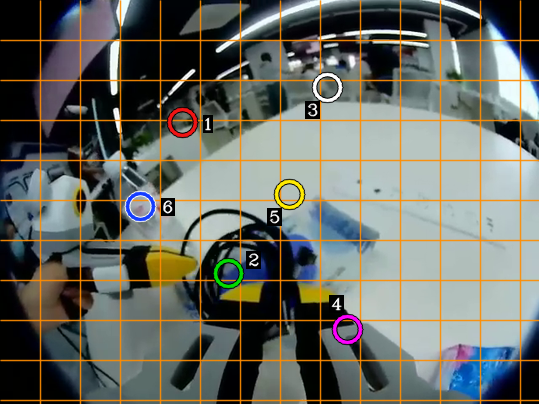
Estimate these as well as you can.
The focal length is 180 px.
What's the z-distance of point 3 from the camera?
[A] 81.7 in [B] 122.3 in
[A]
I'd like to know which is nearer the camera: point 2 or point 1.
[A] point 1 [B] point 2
[B]
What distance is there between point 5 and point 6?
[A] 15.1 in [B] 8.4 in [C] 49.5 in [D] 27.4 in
[B]
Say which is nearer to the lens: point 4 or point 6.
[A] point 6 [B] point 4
[B]
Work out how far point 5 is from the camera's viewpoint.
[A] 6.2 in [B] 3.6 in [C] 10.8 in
[C]
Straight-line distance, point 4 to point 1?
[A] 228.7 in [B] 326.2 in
[A]
